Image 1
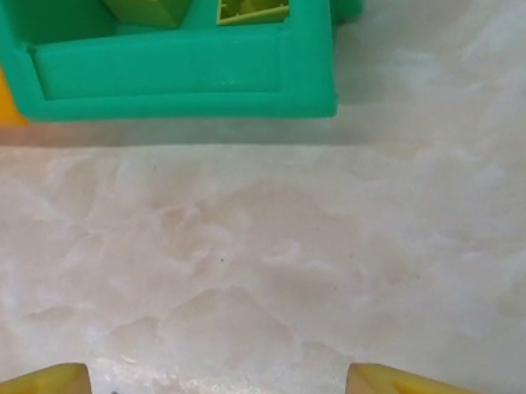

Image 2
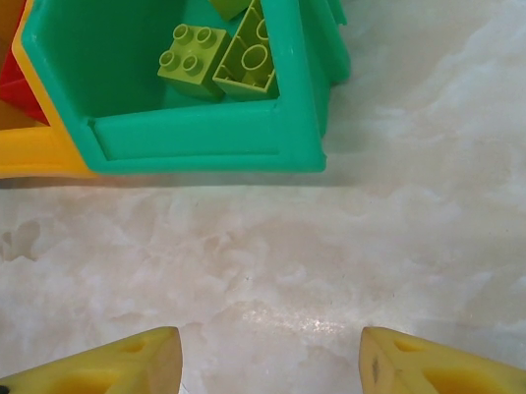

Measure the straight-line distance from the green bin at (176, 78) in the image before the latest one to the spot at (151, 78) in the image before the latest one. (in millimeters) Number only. 9
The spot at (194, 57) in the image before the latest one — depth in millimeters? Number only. 168
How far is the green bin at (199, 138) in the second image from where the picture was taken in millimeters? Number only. 158
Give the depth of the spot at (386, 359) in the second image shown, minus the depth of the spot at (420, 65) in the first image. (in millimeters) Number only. -114
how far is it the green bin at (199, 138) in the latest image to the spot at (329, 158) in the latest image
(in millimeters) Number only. 58
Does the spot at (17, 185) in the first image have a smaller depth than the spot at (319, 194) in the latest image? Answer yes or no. No.
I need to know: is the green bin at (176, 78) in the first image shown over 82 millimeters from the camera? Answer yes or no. Yes.
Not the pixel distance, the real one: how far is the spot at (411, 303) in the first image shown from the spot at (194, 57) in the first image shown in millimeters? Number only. 99
